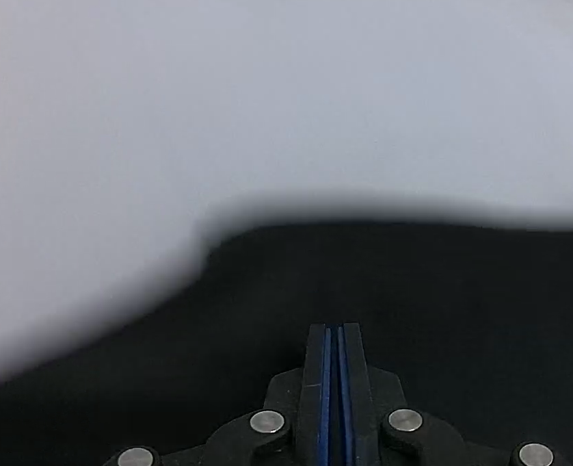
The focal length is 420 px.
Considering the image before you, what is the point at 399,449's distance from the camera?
0.240ft

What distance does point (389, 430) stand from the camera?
0.250ft

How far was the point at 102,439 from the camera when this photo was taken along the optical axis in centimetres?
12.2

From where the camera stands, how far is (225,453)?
0.071 metres

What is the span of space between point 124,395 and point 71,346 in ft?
0.103

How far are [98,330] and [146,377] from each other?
3.0 cm

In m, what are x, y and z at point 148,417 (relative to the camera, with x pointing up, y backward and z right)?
(-0.061, -0.129, -0.048)

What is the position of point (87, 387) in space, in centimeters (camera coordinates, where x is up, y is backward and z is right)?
(-5.3, -13.1, -7.1)

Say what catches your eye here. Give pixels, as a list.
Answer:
- black pants (444, 294)
- white bed (203, 61)

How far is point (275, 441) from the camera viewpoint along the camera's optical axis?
7.6 cm

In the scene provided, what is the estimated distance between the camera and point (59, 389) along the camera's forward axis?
12.9cm

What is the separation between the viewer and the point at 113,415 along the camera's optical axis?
0.417ft

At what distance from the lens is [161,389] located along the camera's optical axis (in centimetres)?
13.4
